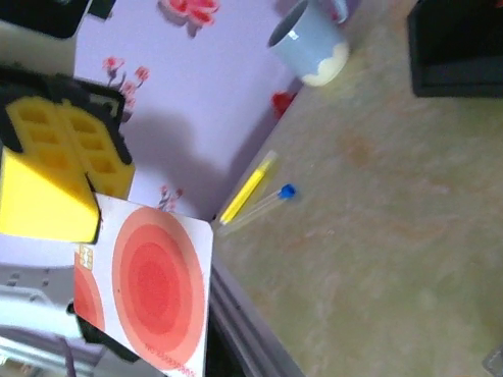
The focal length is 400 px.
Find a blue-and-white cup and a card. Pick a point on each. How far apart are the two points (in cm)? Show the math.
Blue-and-white cup: pixel (306, 40), depth ≈ 53.9 cm
Card: pixel (143, 277), depth ≈ 13.4 cm
Difference in the image plane ≈ 29.9 cm
Depth difference = 53.9 - 13.4 = 40.5 cm
Distance = sqrt(difference in the image plane^2 + depth difference^2) = sqrt(29.9^2 + 40.5^2) = 50.3 cm
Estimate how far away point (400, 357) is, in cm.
27.6
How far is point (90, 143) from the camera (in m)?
0.171
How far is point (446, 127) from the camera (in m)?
0.355
